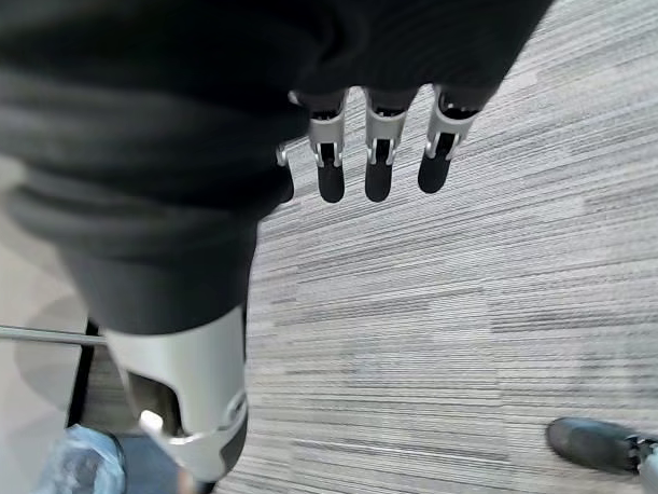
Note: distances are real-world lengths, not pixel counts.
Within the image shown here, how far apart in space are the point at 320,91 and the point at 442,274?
0.640m

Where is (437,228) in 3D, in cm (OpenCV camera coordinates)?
(21.7, -3.7, 68.8)

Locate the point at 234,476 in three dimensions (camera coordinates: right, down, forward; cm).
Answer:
(-22.5, 54.4, 77.4)

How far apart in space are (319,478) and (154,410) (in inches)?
29.60

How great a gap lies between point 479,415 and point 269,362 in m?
0.470

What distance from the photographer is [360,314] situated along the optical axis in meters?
0.726

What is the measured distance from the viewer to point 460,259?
0.651m

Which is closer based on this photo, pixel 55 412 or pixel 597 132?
pixel 597 132

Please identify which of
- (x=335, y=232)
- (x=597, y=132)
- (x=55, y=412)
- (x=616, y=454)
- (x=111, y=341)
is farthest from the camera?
(x=55, y=412)

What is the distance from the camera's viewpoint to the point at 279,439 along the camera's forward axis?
74.1 centimetres

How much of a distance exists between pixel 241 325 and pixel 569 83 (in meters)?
0.791

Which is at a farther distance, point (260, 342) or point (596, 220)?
point (260, 342)

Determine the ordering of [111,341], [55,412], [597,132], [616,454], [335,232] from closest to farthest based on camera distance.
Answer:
[111,341]
[616,454]
[597,132]
[335,232]
[55,412]

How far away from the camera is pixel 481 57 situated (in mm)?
62

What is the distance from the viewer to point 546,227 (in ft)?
1.946

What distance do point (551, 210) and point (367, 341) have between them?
15.96 inches

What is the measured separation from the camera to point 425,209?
713 millimetres

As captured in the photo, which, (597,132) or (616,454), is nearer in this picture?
(616,454)

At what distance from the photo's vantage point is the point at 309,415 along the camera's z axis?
722 mm

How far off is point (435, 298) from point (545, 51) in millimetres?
512

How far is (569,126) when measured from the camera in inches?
24.47

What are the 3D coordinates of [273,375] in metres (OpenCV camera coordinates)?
(-0.135, 0.310, 0.799)

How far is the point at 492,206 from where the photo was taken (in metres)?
0.647
